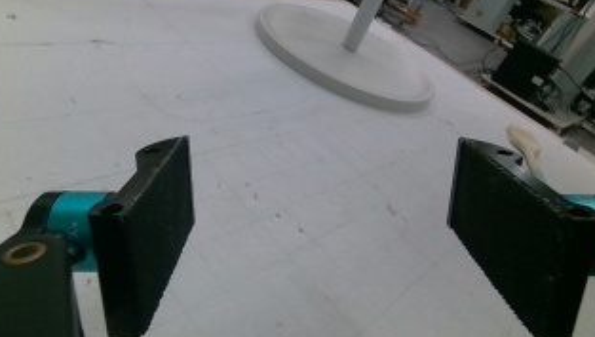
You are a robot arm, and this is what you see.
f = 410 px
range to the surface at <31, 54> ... 242 millimetres
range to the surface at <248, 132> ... 269 millimetres
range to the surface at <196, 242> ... 186 millimetres
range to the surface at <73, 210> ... 73 millimetres
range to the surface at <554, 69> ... 2727 millimetres
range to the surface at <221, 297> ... 171 millimetres
